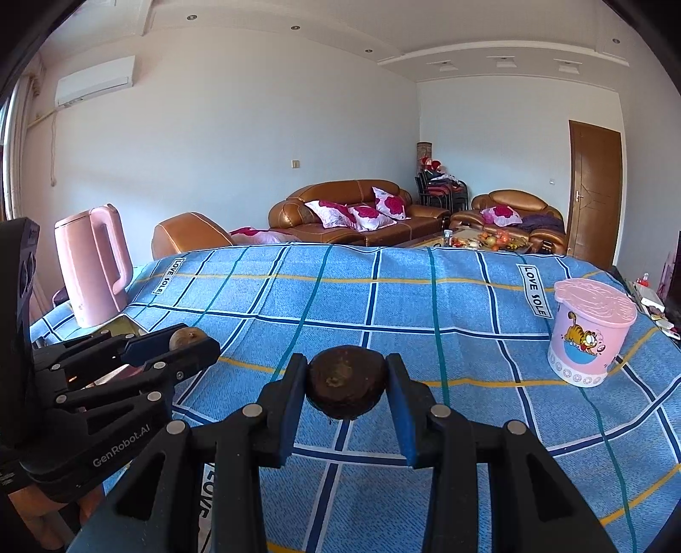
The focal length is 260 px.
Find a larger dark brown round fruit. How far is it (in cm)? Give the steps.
Position in the image: (346, 379)
Edge pixels: (307, 372), (382, 391)
Span in pixels = √((382 - 307)² + (391 - 372)²) = 77 px
Real span ≈ 3.3 cm
Depth = focal length · real span / span in pixels = 260 · 3.3 / 77 = 11.1 cm
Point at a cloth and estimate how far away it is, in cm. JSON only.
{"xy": [346, 492], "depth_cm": 12.8}
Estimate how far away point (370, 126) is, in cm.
303.8
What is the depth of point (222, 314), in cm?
32.8
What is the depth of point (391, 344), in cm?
26.3
